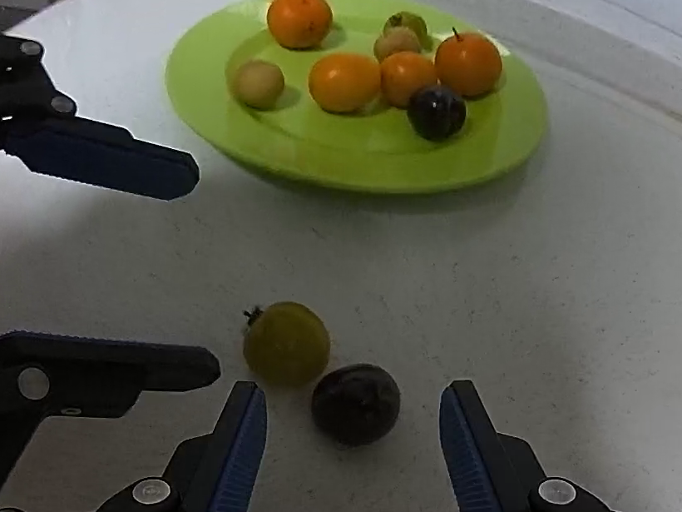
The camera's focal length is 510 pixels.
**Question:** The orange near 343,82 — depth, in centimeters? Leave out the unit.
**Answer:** 24.8

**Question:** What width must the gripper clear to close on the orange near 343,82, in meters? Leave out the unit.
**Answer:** 0.037

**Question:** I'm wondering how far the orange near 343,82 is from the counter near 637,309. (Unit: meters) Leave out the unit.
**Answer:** 0.181

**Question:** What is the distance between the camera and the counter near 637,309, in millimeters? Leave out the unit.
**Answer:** 212

